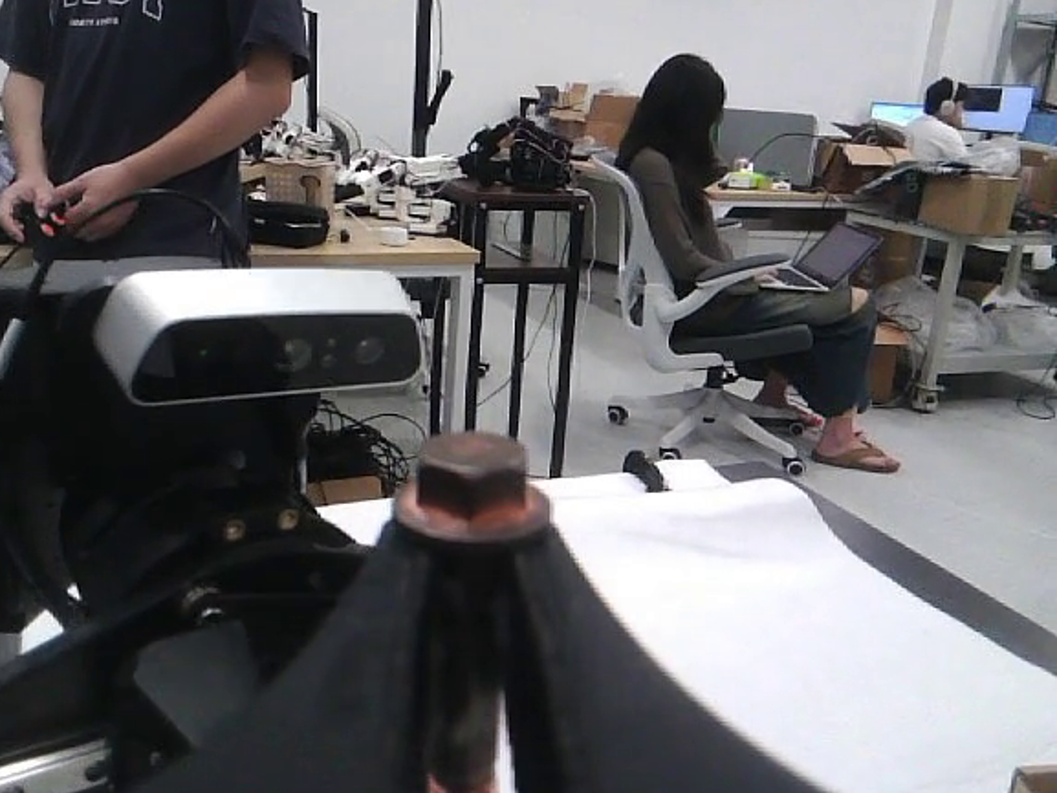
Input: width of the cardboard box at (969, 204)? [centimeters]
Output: 21.5 cm.
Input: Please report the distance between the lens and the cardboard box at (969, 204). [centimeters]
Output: 332.7 cm.
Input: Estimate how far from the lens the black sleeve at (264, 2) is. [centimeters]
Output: 123.4 cm.
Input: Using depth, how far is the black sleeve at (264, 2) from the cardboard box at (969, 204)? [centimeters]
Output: 298.1 cm.
